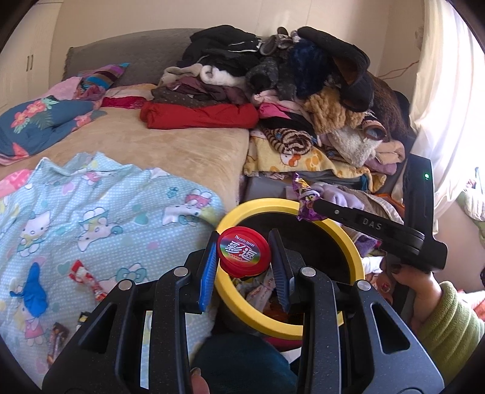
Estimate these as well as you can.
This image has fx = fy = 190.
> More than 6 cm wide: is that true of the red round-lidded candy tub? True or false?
false
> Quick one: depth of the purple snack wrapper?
24.9 cm
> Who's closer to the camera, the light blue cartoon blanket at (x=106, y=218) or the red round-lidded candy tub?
the red round-lidded candy tub
